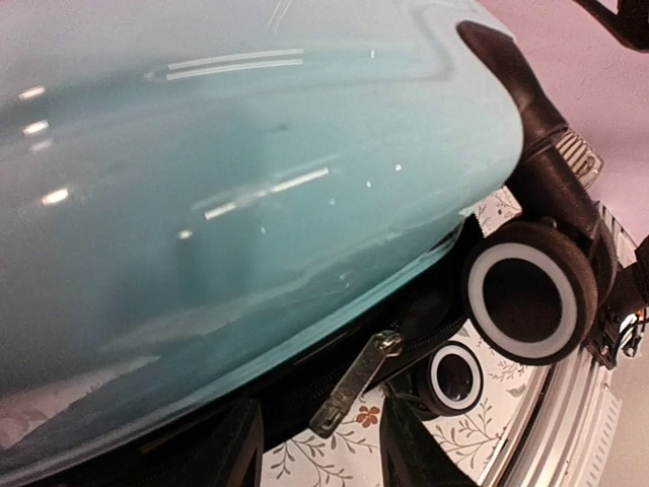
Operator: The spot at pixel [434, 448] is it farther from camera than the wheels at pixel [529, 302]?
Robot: no
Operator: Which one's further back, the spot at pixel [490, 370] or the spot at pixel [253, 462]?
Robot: the spot at pixel [490, 370]
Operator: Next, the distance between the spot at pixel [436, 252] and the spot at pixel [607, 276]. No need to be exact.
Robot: 7 centimeters
